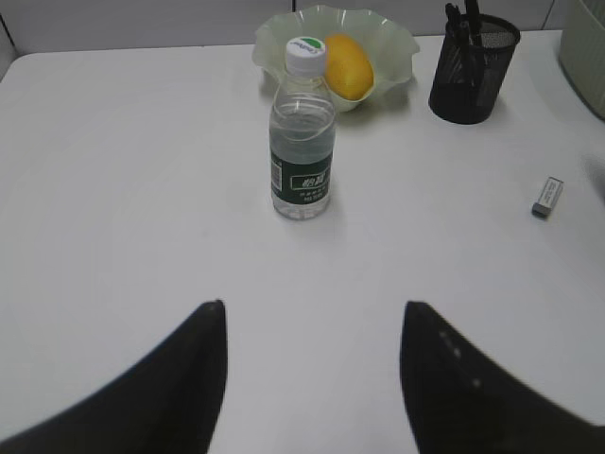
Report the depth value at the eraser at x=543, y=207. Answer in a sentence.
The scene depth at the eraser at x=543, y=207 is 466 millimeters.
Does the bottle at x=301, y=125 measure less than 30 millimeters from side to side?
No.
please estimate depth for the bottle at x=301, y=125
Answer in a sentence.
The bottle at x=301, y=125 appears at a camera distance of 382 millimeters.
